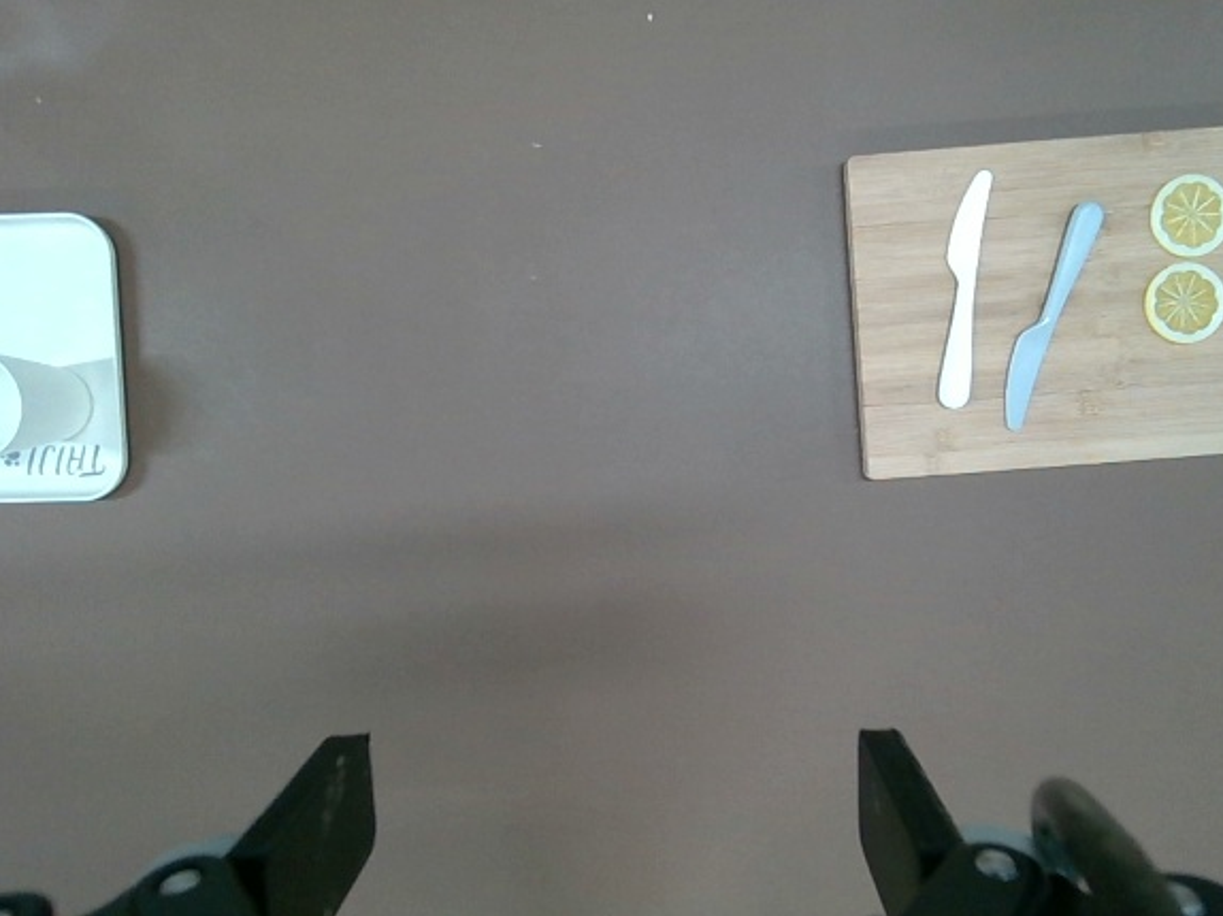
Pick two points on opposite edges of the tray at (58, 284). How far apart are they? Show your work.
Actual size ≈ 22.1 cm
Edge pixels: (56, 214), (56, 501)
Apparent size = 501 - 214 = 287 px
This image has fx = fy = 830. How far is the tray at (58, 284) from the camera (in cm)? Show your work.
Distance from the camera = focal length × actual size / apparent size = 830 × 22.1 / 287 = 63.9 cm
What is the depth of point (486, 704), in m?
0.648
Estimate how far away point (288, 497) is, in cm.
64.1
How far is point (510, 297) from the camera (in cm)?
62.8
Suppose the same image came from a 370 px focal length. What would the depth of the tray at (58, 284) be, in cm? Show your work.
Distance from the camera = focal length × actual size / apparent size = 370 × 22.1 / 287 = 28.5 cm
